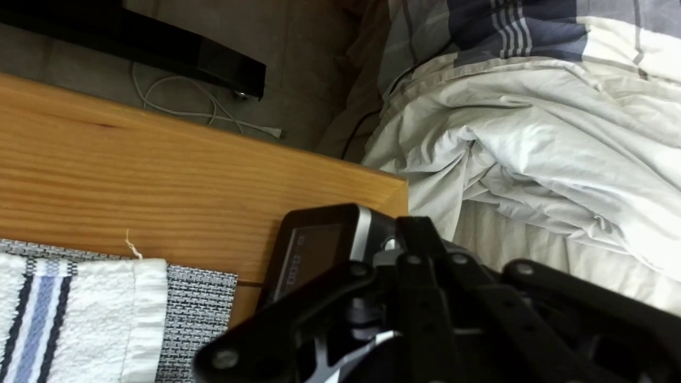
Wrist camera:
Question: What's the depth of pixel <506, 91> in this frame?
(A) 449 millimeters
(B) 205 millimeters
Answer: A

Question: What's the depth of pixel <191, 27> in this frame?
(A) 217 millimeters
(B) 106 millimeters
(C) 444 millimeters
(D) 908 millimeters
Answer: D

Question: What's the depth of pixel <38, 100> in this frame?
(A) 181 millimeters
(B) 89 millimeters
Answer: A

